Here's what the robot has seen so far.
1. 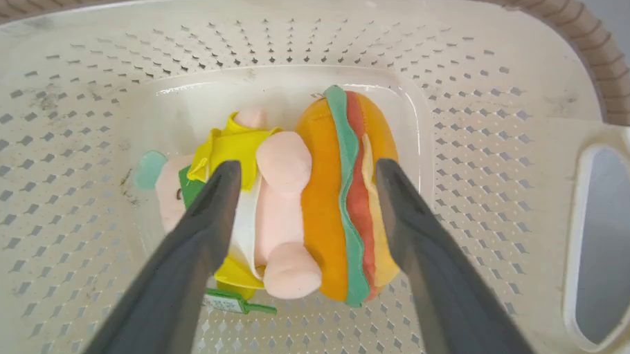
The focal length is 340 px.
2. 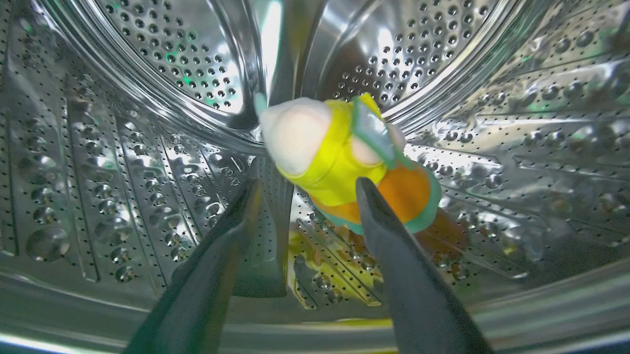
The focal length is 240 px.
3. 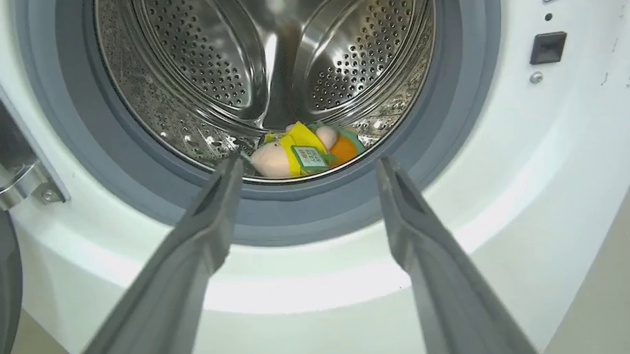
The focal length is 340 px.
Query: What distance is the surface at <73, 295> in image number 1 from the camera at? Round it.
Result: 22 centimeters
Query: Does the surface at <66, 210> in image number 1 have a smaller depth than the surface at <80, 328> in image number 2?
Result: no
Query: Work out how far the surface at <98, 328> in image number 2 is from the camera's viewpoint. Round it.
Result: 10 centimeters
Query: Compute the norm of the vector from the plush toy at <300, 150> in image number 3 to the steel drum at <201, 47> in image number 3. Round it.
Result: 30 centimeters
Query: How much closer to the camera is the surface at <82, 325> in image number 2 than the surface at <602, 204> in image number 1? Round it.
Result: 20 centimeters
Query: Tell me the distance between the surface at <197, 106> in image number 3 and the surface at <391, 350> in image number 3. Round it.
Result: 50 centimeters
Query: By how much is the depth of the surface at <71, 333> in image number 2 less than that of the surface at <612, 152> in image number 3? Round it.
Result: 17 centimeters
